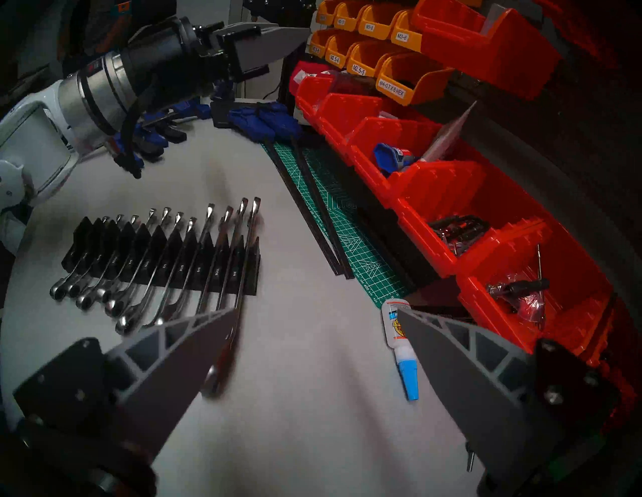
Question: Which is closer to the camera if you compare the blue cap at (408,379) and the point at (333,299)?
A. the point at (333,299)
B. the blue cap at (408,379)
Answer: B.

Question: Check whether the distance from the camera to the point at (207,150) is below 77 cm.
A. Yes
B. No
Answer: A.

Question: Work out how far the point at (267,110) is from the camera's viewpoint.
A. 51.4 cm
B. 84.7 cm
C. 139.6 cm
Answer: A.

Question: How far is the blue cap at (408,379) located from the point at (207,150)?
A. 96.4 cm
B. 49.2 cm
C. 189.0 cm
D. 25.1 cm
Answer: B.

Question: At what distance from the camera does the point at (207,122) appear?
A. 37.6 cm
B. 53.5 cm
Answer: B.

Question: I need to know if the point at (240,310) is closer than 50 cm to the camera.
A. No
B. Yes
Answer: B.

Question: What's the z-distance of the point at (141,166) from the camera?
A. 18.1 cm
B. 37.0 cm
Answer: B.

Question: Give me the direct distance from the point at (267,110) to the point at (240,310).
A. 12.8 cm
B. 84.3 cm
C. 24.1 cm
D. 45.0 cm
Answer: D.

